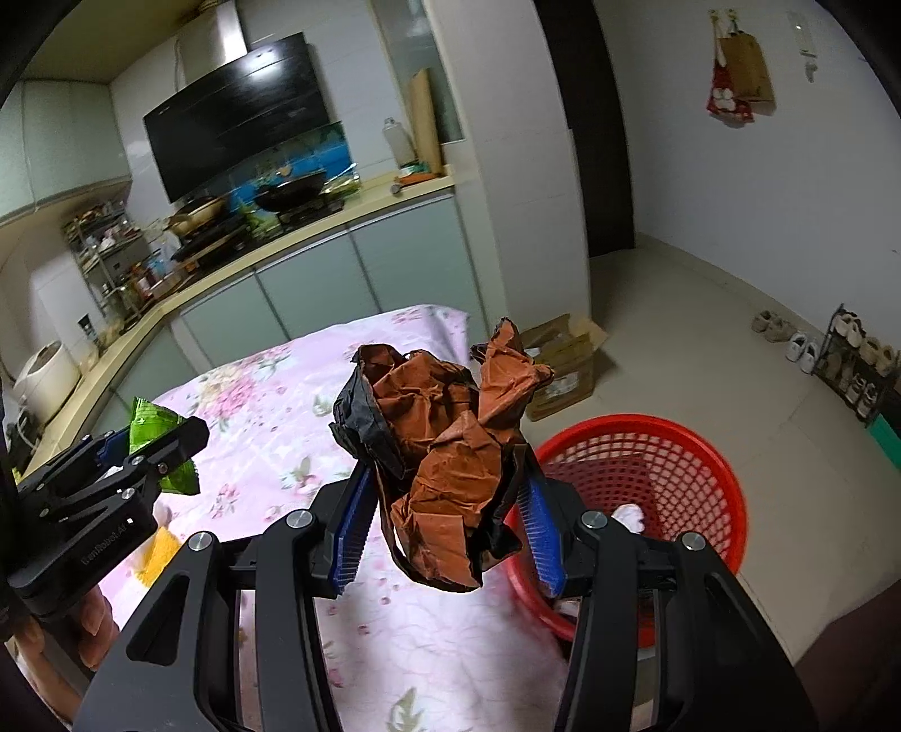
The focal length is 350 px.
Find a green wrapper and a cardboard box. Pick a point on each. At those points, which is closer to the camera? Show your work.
Green wrapper: pixel (151, 420), depth: about 13.0 cm
Cardboard box: pixel (564, 342), depth: about 105.2 cm
Compare the depths: 13.0 < 105.2
Closer: green wrapper
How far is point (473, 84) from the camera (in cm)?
67.2
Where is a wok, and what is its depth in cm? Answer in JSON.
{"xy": [282, 196], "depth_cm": 106.0}
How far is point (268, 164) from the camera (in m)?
1.26
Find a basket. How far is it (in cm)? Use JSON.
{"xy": [655, 463], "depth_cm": 29.0}
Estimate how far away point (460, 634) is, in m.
0.17
